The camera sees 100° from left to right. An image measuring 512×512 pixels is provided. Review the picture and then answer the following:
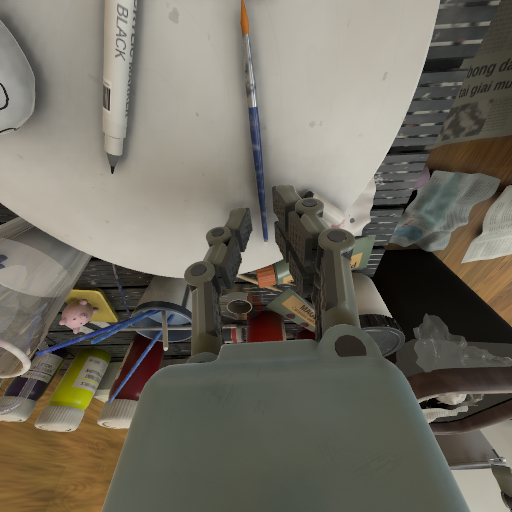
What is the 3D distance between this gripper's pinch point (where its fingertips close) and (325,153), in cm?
6.0

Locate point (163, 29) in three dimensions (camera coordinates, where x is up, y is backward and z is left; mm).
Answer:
(107, -101, 44)

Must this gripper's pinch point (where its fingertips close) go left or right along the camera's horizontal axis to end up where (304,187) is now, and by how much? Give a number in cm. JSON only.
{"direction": "right", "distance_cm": 3.0}

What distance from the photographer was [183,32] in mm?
102

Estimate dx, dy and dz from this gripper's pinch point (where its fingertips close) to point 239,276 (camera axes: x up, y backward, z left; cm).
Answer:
(-5.0, -14.8, 2.7)

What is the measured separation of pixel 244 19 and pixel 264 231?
11.7 cm

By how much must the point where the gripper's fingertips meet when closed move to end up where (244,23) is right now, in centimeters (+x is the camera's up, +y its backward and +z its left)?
(8.3, 4.7, 1.0)

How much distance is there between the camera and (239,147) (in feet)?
0.446

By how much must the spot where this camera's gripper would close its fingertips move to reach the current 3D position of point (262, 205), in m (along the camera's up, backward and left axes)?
(0.015, -0.014, 0.000)

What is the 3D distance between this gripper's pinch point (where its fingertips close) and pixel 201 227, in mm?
58

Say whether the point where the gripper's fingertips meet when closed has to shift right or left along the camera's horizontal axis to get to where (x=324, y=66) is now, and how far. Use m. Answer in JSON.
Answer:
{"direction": "right", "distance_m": 0.031}

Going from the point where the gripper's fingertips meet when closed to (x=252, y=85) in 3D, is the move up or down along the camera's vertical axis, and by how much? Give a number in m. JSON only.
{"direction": "up", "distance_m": 0.066}

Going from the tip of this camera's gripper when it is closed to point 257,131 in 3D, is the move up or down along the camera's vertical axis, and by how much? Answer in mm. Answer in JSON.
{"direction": "up", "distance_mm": 51}

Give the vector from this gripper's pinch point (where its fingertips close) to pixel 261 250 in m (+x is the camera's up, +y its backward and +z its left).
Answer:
(-0.017, -0.049, 0.000)

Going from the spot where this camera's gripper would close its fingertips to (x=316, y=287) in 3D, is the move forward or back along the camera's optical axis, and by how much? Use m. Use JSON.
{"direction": "back", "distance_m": 0.035}

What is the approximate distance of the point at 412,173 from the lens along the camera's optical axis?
0.676 ft

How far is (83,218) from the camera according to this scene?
0.169 m

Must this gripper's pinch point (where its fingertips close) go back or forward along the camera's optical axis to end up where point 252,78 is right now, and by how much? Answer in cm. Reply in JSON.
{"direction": "back", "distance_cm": 3.5}
